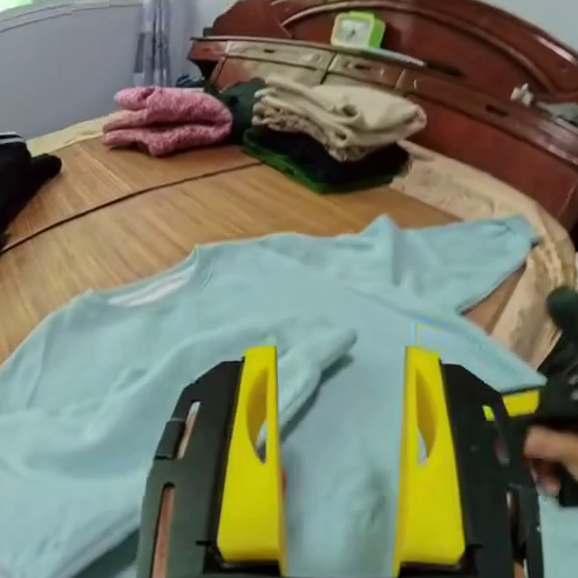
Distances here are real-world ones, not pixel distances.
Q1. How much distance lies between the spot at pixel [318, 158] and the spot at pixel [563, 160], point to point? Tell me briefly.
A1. Around 80.3 cm.

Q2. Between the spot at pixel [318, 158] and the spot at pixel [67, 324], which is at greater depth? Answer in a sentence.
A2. The spot at pixel [318, 158] sits farther back.

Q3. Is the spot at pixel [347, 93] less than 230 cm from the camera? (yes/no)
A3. Yes.

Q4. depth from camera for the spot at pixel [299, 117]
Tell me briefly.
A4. Somewhere near 90.3 cm.

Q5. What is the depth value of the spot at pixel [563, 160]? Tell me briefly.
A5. Somewhere near 82.3 cm.

